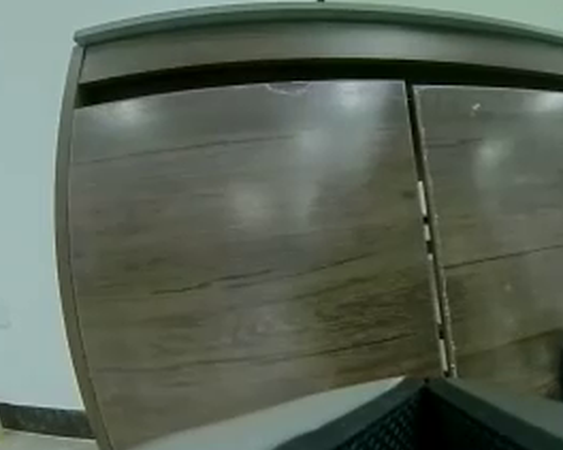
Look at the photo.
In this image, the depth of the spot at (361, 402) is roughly 9 cm.
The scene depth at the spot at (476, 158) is 29 cm.
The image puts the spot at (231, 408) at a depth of 30 cm.
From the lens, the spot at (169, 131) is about 33 cm away.
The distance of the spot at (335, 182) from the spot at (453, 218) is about 12 cm.
